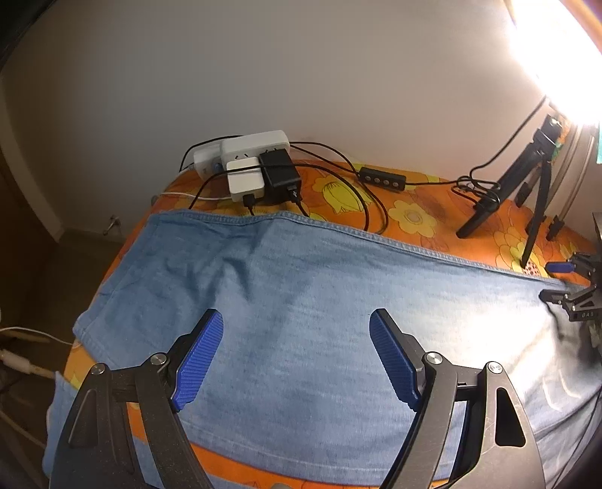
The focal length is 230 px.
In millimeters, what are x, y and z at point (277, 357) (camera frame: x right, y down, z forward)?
(-15, 84, 168)

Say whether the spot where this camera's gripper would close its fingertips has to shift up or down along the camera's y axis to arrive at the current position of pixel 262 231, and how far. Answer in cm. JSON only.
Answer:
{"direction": "up", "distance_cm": 5.6}

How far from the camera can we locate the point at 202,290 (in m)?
0.212

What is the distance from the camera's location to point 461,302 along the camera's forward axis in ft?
0.589

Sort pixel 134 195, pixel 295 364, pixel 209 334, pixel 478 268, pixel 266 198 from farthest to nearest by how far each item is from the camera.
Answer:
pixel 134 195 > pixel 266 198 > pixel 478 268 > pixel 295 364 > pixel 209 334

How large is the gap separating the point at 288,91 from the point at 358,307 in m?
0.301

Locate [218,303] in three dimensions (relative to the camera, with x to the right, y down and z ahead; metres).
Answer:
(-0.072, 0.048, 0.201)

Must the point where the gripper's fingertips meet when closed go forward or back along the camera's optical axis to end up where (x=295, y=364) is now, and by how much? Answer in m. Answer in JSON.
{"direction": "forward", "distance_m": 0.033}

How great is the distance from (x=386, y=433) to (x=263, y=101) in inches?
16.36

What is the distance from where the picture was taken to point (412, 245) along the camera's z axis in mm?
227

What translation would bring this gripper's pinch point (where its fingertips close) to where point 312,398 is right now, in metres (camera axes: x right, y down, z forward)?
(0.012, 0.074, 0.016)

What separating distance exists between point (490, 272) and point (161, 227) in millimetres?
420

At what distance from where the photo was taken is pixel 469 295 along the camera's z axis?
0.183m

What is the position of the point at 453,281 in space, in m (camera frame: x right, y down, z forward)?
(0.161, 0.031, 0.196)

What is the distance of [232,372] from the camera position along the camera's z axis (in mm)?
162

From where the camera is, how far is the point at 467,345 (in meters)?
0.151

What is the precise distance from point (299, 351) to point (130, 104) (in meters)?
0.501

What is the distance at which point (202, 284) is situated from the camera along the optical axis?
216mm

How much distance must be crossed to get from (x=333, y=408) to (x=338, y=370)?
0.030 metres

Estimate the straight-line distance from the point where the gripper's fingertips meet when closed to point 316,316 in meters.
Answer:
0.063

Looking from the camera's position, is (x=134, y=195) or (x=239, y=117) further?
(x=134, y=195)

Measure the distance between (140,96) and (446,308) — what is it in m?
0.555

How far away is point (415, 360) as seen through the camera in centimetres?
6.9

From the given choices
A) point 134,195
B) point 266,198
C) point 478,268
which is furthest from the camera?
point 134,195

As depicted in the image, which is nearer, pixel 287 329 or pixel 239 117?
pixel 287 329

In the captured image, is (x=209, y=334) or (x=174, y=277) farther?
(x=174, y=277)

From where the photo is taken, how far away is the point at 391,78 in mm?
231
